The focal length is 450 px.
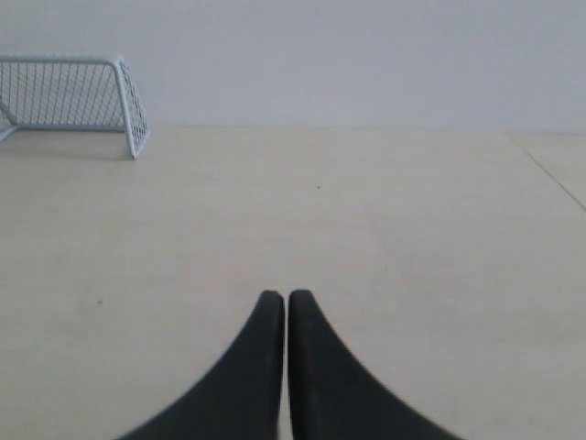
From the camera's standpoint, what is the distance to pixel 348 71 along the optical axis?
63.0cm

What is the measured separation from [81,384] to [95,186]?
0.889 ft

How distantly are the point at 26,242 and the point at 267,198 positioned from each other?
0.244 metres

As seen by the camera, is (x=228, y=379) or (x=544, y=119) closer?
(x=228, y=379)

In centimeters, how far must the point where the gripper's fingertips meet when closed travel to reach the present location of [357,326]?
25.4

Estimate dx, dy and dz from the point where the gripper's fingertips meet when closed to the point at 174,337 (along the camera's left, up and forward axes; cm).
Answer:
(8.8, -7.2, 22.5)

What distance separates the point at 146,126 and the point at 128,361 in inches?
15.01

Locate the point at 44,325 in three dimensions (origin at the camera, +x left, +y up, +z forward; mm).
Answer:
(190, -97, 352)

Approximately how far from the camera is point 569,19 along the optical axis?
59.3cm

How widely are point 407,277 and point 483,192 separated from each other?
7.77 inches

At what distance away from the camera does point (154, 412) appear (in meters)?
0.295

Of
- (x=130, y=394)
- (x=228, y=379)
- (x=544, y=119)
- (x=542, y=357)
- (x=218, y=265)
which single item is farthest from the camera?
(x=544, y=119)

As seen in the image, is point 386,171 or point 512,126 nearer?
point 386,171

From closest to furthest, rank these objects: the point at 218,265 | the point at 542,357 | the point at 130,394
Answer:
the point at 130,394 < the point at 542,357 < the point at 218,265

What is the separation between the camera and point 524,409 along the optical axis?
11.96 inches

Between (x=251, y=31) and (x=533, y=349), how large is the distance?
48.2 centimetres

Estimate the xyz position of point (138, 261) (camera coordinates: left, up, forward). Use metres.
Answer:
(0.140, -0.056, 0.417)

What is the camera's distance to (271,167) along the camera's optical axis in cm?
57.8

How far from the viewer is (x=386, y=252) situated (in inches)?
17.28

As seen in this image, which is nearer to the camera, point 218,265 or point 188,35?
point 218,265

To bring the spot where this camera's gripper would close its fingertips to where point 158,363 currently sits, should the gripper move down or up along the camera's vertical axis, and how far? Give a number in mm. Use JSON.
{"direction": "down", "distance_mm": 85}

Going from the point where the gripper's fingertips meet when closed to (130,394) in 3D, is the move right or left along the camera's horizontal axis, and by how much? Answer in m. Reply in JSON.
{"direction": "left", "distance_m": 0.107}

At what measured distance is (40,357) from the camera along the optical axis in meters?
0.328

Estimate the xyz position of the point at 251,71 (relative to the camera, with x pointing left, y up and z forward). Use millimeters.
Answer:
(55, 180, 627)

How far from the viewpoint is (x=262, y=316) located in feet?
0.323

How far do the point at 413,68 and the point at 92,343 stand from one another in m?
0.518

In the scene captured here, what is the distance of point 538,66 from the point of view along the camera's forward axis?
0.629m
